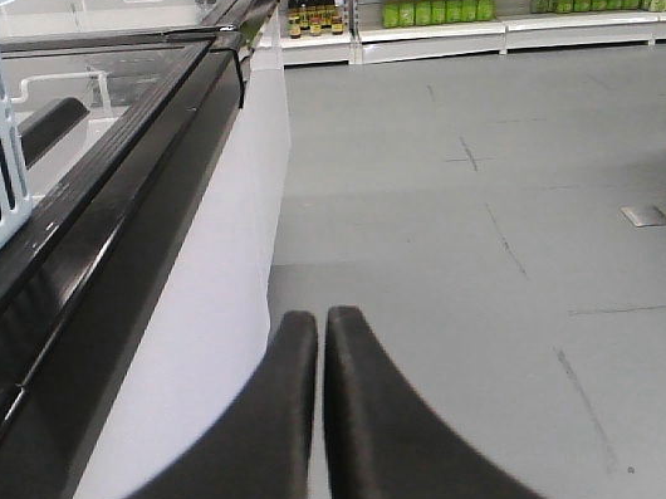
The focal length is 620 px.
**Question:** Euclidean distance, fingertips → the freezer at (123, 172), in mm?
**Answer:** ~379 mm

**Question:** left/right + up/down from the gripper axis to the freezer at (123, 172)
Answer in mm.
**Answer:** left 142 mm / down 84 mm

